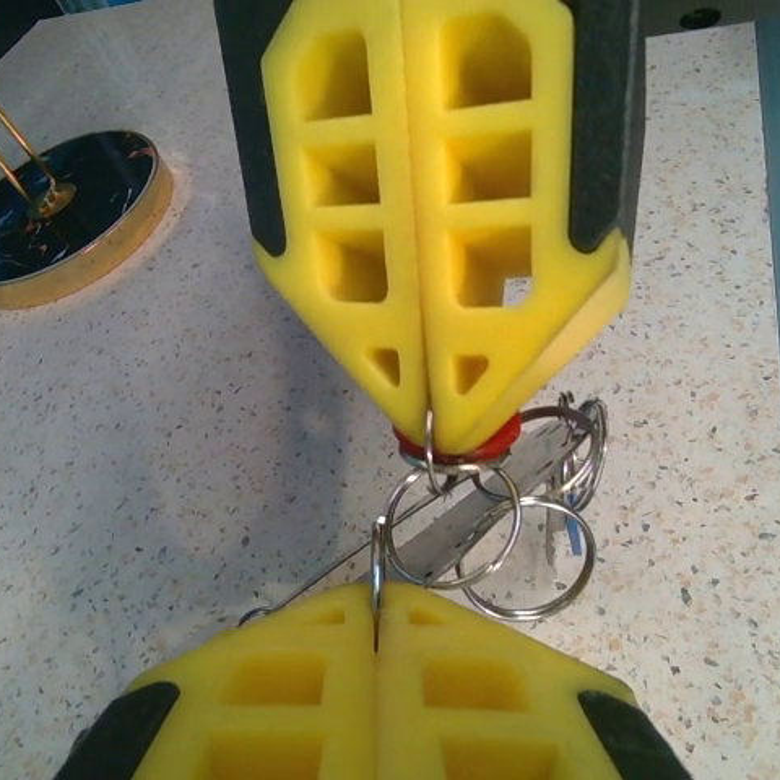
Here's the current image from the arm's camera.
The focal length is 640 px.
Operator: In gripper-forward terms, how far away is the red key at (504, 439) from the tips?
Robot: About 1.6 cm
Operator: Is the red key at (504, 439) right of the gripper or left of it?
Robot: Right
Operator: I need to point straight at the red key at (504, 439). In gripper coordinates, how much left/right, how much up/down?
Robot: 1.9 cm to the right, 2.2 cm up
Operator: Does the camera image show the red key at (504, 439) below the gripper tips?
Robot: No
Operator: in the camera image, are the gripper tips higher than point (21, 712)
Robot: Yes
